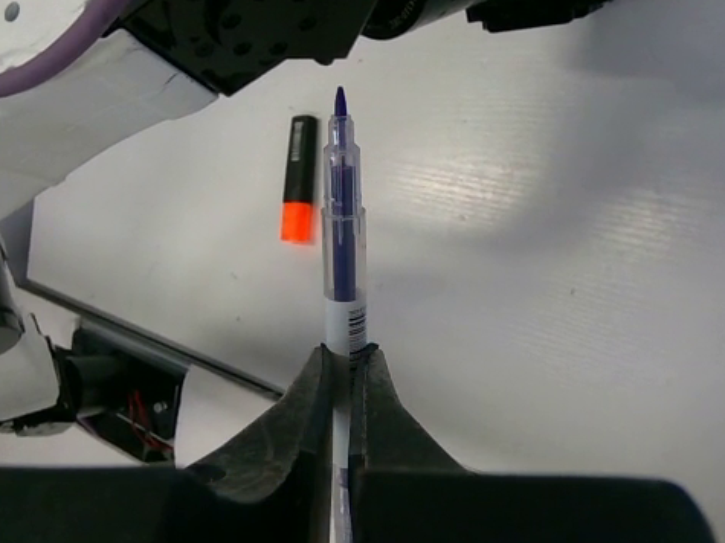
- depth offset the spot at (261,214) relative to the spot at (501,134) (cm): 13.2
- depth reading for the spot at (614,264) (cm): 36.3
- measured depth of the spot at (425,325) (cm): 44.0
- the spot at (480,374) distance from viewpoint (cm): 41.4
- nearest to cam (the spot at (556,148)|the spot at (2,121)): spot at (2,121)
